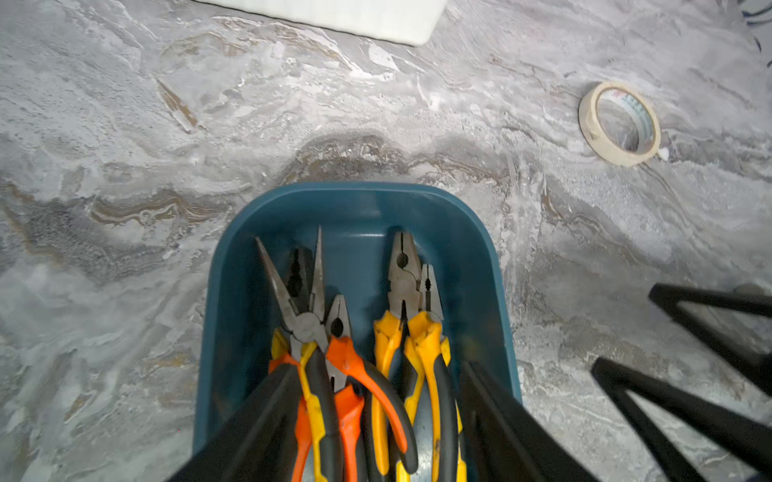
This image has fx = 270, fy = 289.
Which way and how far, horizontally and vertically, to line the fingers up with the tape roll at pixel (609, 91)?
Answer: 0.267 m right, then 0.079 m up
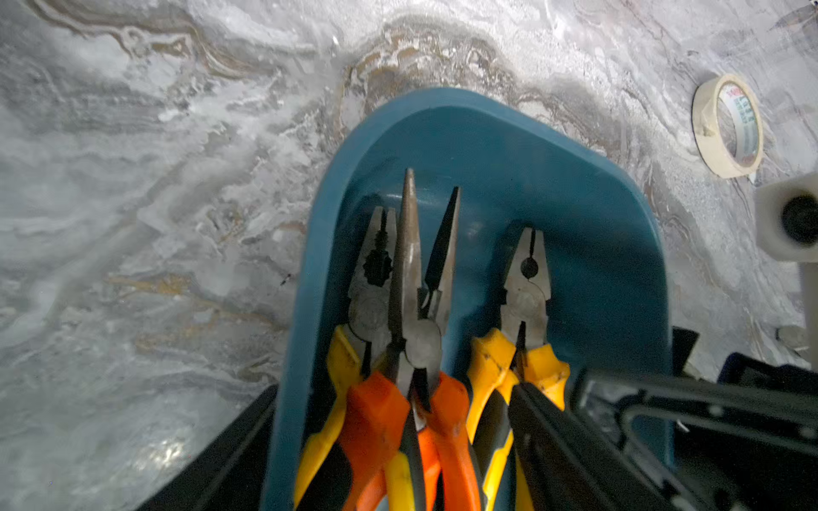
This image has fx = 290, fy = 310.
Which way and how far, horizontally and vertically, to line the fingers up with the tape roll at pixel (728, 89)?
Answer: 0.333 m right, then 0.085 m up
